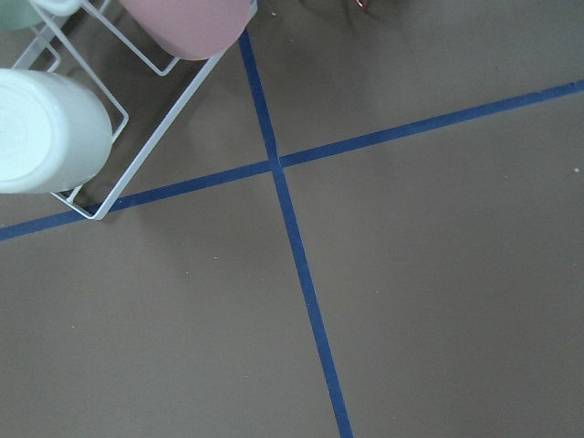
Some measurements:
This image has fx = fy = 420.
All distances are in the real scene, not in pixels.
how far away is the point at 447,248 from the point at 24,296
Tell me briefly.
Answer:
About 13.7 inches apart.
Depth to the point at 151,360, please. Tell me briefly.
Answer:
Roughly 13.4 inches.
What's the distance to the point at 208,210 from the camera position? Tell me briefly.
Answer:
13.8 inches, roughly.
